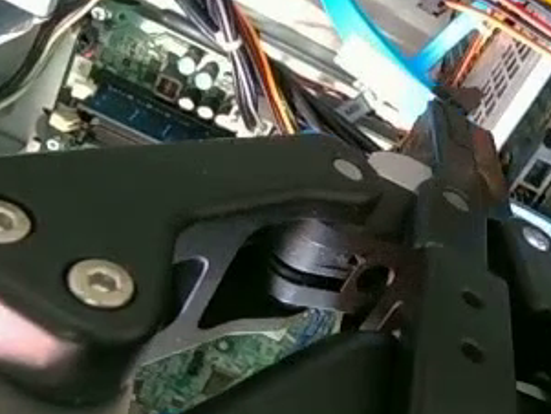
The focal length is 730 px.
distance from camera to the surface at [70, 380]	7.2 cm.
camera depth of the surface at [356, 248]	11.6 cm.
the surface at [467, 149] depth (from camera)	14.3 cm.
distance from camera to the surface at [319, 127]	28.5 cm.
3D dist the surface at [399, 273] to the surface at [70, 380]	4.8 cm.
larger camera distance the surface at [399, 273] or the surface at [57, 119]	The surface at [57, 119].
